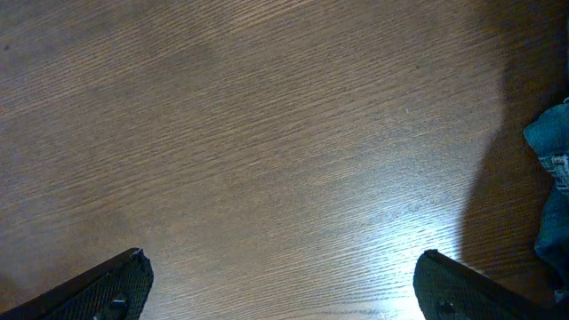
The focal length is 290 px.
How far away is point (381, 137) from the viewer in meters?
0.238

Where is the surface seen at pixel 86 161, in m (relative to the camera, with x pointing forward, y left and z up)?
(0.251, 0.171, -0.002)

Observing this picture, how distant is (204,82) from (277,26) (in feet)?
0.241

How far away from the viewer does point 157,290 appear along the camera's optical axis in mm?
270

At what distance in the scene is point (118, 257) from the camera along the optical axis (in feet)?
0.269

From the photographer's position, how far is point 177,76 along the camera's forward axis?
0.236 metres

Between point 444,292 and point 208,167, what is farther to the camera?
point 208,167

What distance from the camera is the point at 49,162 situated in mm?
253

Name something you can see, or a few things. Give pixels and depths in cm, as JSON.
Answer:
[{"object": "blue denim", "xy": [551, 151], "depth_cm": 22.1}]

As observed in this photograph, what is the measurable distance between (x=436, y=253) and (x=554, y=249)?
23.5 centimetres

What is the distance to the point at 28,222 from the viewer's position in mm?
264

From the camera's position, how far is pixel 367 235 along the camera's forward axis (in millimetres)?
253

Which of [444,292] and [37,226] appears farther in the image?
[37,226]

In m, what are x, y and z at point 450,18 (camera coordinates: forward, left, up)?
(0.220, -0.130, 0.109)

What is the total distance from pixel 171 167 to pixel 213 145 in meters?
0.043

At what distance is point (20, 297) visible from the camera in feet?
0.910

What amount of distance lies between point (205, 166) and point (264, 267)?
10.5 centimetres

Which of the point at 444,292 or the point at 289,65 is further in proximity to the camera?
the point at 289,65
